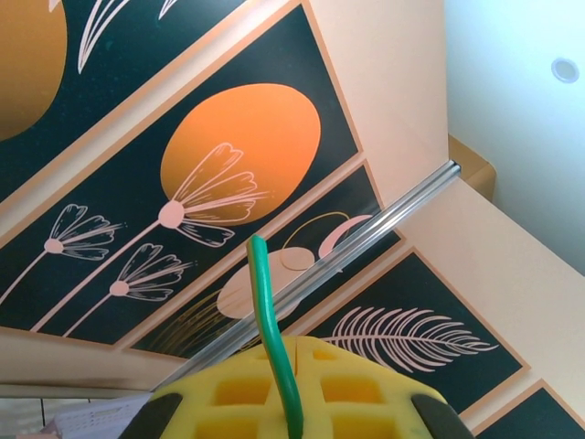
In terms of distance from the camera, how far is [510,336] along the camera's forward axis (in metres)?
0.705

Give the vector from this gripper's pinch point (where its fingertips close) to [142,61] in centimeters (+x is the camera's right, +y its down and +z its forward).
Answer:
(-16.0, -20.4, 28.9)

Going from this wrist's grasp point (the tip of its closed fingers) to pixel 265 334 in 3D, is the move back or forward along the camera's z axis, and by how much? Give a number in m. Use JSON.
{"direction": "back", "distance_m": 0.019}

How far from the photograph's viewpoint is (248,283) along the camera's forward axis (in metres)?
0.806

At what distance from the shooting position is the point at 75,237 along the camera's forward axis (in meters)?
0.491

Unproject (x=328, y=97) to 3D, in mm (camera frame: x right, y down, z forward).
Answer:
(57, -188, 548)

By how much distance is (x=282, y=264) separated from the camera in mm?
825

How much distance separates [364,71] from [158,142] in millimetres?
321

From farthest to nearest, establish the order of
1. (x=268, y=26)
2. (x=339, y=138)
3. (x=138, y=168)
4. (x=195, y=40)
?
(x=339, y=138)
(x=138, y=168)
(x=268, y=26)
(x=195, y=40)

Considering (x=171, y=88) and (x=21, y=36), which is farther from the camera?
(x=171, y=88)

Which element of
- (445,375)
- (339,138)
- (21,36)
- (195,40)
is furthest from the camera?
(445,375)

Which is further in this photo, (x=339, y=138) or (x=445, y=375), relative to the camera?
(x=445, y=375)

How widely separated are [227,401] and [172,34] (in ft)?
1.315

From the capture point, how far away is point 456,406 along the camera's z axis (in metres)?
0.693

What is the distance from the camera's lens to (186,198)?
1.790 feet

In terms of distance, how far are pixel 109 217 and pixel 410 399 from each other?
1.686 ft

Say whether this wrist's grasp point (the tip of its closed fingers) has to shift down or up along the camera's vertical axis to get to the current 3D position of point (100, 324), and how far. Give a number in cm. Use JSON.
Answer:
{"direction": "down", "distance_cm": 15.0}

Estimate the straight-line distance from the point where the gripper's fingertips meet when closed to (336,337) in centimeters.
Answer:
78.9

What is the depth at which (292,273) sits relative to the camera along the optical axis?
2.894ft

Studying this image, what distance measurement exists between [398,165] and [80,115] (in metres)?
0.606

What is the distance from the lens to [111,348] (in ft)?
2.343

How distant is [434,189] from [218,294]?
560mm

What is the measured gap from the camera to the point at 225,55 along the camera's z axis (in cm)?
42.3

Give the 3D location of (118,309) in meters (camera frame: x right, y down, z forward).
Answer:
(-0.308, 0.157, 0.643)

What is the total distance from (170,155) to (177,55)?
0.132 meters

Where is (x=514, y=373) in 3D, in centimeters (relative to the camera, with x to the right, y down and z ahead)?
(42.4, 28.8, 67.9)

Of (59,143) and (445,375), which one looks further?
(445,375)
